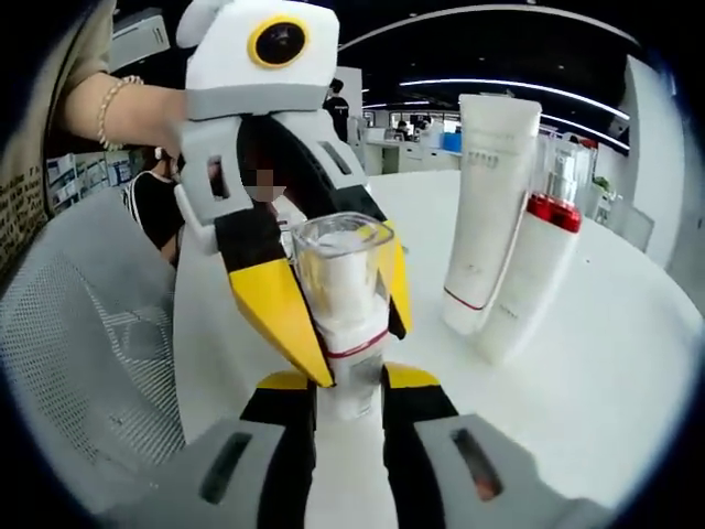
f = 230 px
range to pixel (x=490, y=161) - 0.12 metres
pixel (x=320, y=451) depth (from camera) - 0.10 metres
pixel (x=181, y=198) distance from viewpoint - 0.07 metres
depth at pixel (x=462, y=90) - 3.79 metres
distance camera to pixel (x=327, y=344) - 0.08 metres
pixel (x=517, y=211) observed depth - 0.11 metres
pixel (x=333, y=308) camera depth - 0.07 metres
